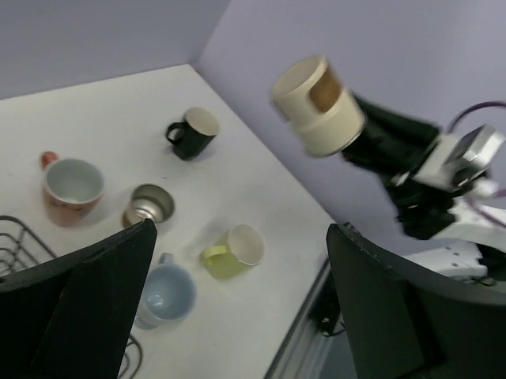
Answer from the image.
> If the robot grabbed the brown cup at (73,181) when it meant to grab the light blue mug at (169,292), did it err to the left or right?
left
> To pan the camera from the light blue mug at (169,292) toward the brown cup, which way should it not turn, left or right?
right
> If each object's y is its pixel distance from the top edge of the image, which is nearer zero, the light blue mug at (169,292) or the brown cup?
the brown cup
